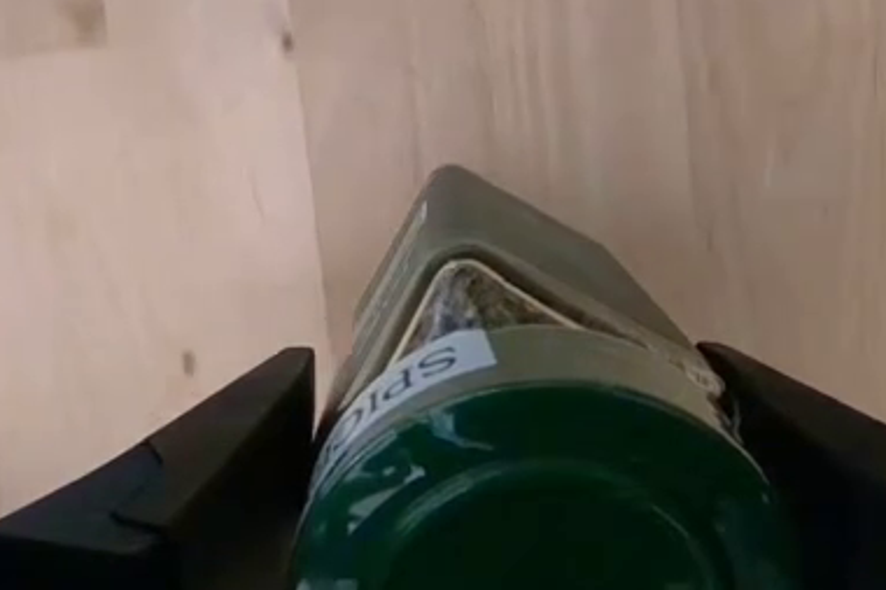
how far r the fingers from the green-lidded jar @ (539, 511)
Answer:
The fingertips are 4.7 centimeters from the green-lidded jar @ (539, 511).
